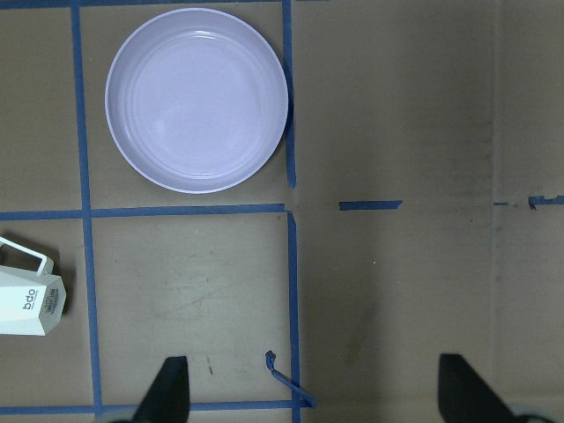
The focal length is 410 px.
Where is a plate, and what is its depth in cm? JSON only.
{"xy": [196, 90], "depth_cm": 46.6}
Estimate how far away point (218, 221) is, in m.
0.48
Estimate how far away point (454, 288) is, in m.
0.49
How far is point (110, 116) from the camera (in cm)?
44.7
